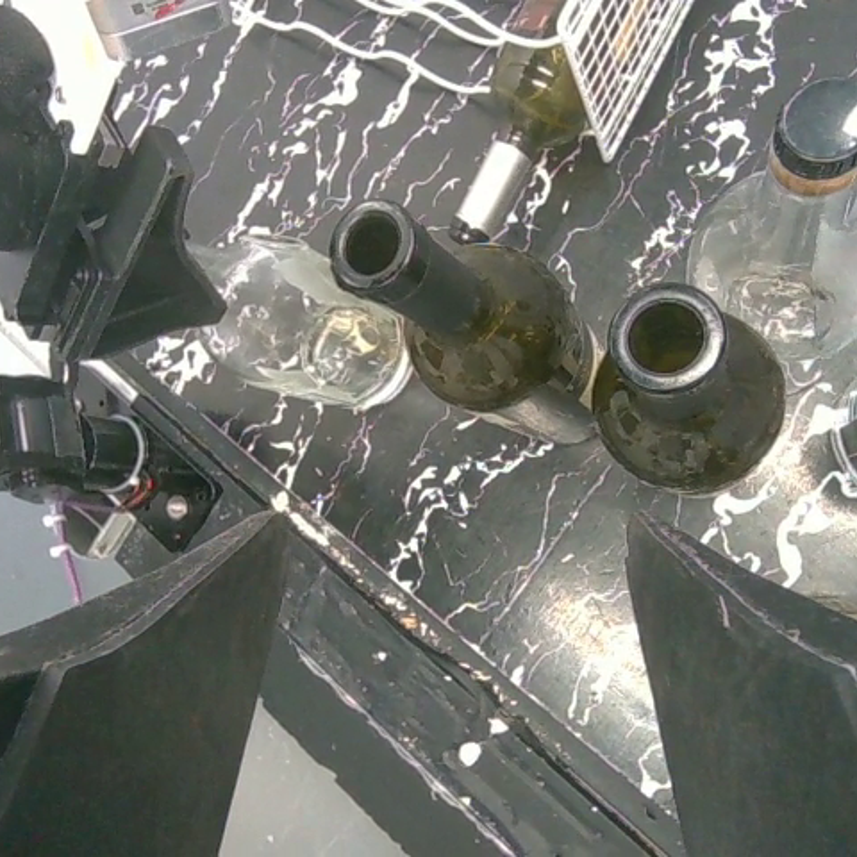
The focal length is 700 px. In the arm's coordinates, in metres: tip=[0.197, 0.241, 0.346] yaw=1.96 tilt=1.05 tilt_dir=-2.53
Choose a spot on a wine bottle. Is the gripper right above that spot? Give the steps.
Wine bottle: pixel (534, 81)
Where the gripper would land: (637, 535)
Offset right in the picture ≈ -0.046 m
Offset up in the picture ≈ 0.286 m
Picture right, in the arm's axes = (cos(yaw), sin(yaw)) = (cos(1.96), sin(1.96)) = (-0.379, 0.925)
Picture up, in the arm's axes = (-sin(yaw), cos(yaw)) = (-0.925, -0.379)
Move = offset right × picture right + offset up × picture up = -0.046 × (-0.379, 0.925) + 0.286 × (-0.925, -0.379) = (-0.247, -0.151) m
New position = tip + move = (0.197, 0.241) + (-0.247, -0.151) = (-0.050, 0.090) m
Length of the move = √((-0.247)² + (-0.151)²) = 0.289 m
Lined up (within 0.02 m)? 0.289 ≥ 0.02, so no
